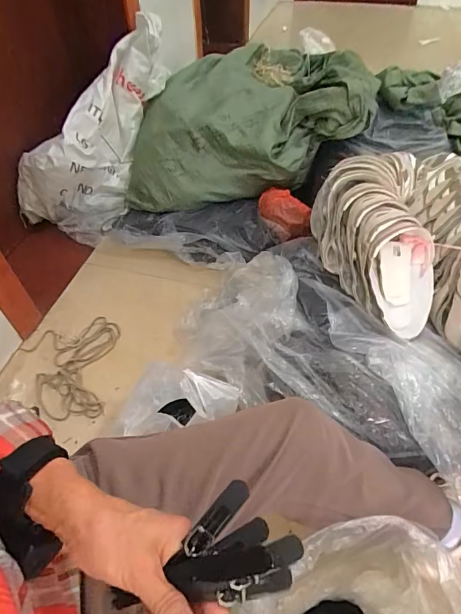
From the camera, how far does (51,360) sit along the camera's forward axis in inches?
37.97

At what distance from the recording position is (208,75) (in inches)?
47.72

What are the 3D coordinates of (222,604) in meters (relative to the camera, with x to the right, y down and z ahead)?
(-0.005, 0.210, 0.276)

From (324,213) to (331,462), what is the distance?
57.9 centimetres

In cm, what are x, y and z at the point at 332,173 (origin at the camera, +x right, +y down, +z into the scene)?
(23.5, -30.8, 90.0)

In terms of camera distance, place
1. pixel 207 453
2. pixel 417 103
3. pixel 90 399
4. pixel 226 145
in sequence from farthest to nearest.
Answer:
pixel 417 103
pixel 226 145
pixel 90 399
pixel 207 453

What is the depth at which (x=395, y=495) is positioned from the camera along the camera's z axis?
0.536m

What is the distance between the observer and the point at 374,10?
78.33 inches

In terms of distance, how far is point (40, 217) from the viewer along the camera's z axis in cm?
125.9

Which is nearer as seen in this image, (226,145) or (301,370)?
(301,370)

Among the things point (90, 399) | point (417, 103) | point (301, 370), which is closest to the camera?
point (301, 370)

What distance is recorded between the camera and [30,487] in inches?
11.79

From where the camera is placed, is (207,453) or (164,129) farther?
(164,129)

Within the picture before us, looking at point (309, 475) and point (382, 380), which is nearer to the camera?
point (309, 475)

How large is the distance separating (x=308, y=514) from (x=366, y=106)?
106.0 centimetres

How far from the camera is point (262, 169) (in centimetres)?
110.5

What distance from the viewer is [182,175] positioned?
3.801 feet

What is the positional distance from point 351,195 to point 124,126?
762 millimetres

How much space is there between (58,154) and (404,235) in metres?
0.956

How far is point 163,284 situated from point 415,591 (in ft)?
2.772

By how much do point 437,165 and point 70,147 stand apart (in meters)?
0.973

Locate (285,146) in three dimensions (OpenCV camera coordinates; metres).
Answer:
(0.156, -0.461, 1.118)

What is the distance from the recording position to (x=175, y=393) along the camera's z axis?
2.305 feet
